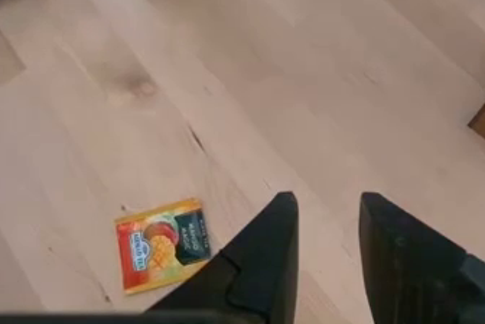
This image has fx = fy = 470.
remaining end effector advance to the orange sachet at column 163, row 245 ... 10 inches
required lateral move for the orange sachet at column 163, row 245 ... left
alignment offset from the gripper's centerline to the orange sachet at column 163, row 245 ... 5 inches left / 7 inches down
